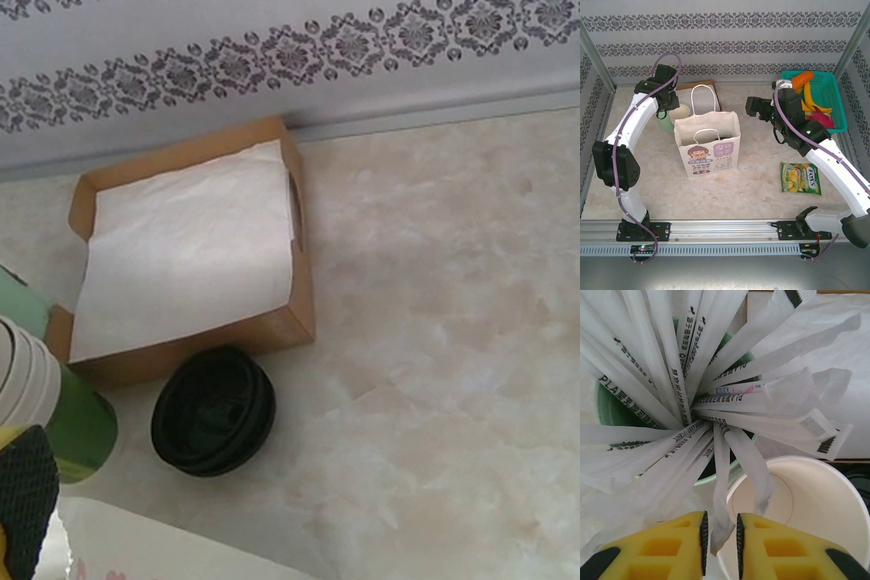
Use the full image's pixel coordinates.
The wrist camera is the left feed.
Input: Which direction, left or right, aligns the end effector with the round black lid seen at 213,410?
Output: left
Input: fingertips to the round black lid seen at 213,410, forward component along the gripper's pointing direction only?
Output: 277mm
